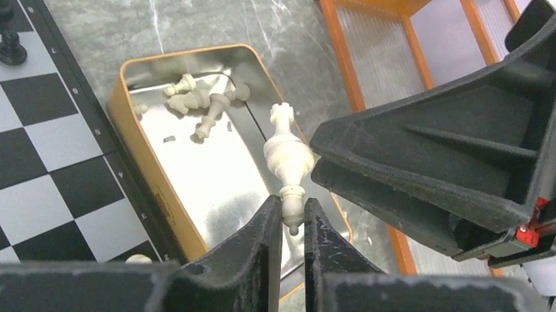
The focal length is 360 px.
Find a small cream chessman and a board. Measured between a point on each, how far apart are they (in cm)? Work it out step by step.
Small cream chessman: pixel (288, 152), depth ~ 14.4 cm
Board: pixel (57, 203), depth ~ 21.4 cm
Difference in the image plane ~ 14.6 cm
Depth difference = 21.4 - 14.4 = 7.0 cm
Straight-line distance = sqrt(difference in the image plane**2 + depth difference**2) = sqrt(14.6**2 + 7.0**2) = 16.2 cm
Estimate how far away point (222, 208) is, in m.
0.29
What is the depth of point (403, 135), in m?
0.14
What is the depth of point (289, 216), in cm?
13.4
